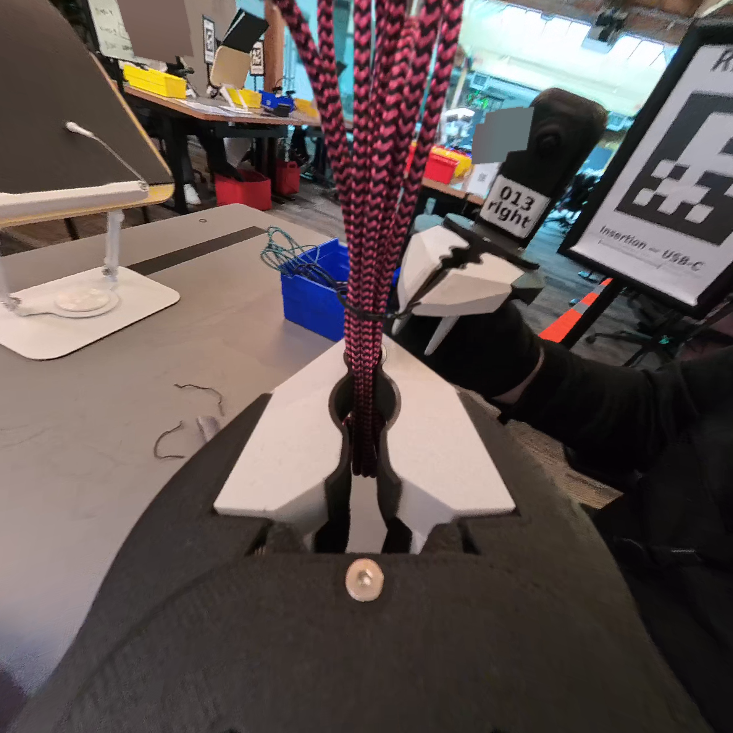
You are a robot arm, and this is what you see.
depth to the surface at (422, 146) ... 6.8 cm.
front-most of the surface at (193, 256), the surface at (175, 189) ... The surface at (193, 256).
lens-to-surface at (727, 628) distance ... 20.2 cm.
the surface at (300, 304) z distance from camera ... 53.9 cm.
the surface at (300, 304) → the surface at (175, 189) length ... 251.3 cm.
depth to the surface at (186, 501) ... 6.5 cm.
point-to-point distance the surface at (422, 146)–the surface at (727, 628) ... 34.2 cm.
the surface at (590, 200) z-depth ... 53.7 cm.
